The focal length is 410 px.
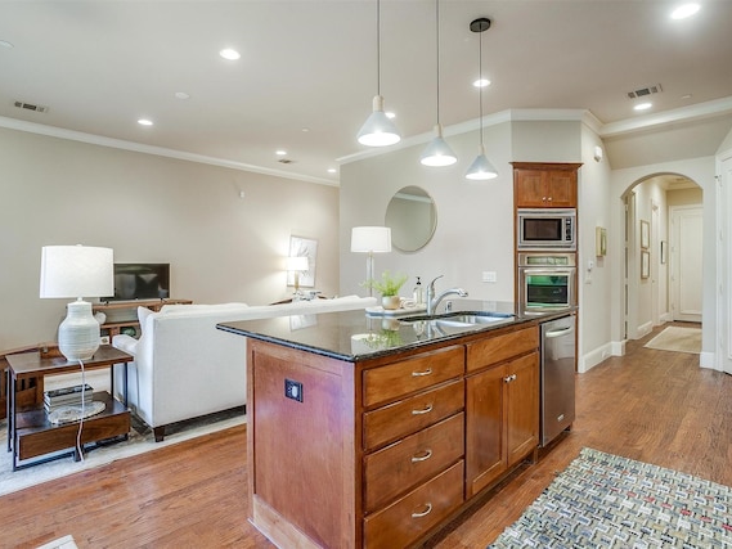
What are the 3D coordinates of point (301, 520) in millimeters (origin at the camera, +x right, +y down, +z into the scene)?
(-266, 1014, 1689)

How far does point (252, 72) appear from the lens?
367 centimetres

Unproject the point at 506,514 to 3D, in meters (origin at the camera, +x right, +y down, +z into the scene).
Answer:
(0.70, 1.21, 2.06)

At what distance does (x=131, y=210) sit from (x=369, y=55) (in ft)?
14.1

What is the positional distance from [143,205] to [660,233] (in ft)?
31.2

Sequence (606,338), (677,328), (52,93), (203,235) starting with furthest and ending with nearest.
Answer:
(677,328) > (203,235) > (606,338) > (52,93)

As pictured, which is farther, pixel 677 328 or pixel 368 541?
pixel 677 328

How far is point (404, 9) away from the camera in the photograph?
2.76 metres

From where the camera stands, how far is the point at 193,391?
120 inches

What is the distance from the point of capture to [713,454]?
270 cm

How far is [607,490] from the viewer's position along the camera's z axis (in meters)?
2.28

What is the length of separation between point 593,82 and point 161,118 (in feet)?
15.4

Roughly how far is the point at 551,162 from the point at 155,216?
5449 millimetres

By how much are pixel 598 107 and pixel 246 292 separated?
5.77 meters

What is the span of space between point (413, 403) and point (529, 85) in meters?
3.60

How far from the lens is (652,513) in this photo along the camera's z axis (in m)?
2.06

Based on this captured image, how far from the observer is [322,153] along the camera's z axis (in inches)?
253

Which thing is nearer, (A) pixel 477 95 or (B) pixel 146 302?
(A) pixel 477 95

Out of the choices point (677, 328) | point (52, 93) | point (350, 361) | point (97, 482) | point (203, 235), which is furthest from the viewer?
point (677, 328)

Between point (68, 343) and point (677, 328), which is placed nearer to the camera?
point (68, 343)

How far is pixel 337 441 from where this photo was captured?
1.50 meters

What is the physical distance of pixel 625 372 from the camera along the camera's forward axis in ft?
15.7

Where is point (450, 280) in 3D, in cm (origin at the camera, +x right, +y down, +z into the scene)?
(108, 8, 524)
